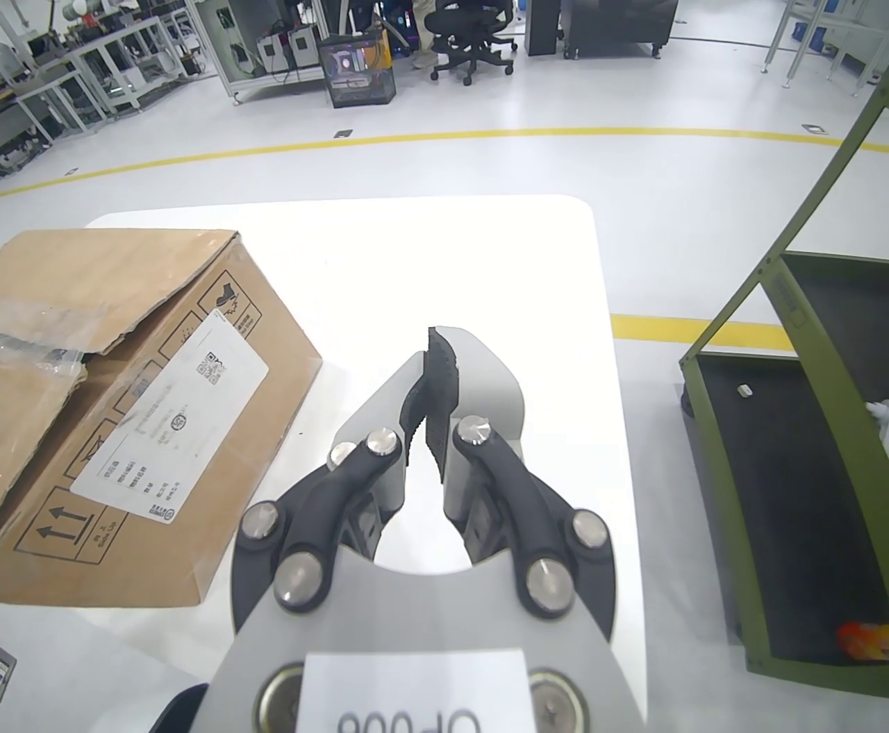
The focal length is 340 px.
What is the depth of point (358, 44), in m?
2.169
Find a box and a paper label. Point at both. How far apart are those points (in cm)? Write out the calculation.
Box: pixel (158, 373), depth ≈ 19.2 cm
Paper label: pixel (153, 459), depth ≈ 19.6 cm
Difference across the image ≈ 5.4 cm
Depth difference = 19.6 - 19.2 = 0.4 cm
Distance = sqrt(difference across the image^2 + depth difference^2) = sqrt(5.4^2 + 0.4^2) = 5.4 cm
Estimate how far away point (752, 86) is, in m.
2.023
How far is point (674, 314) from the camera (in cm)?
105.0
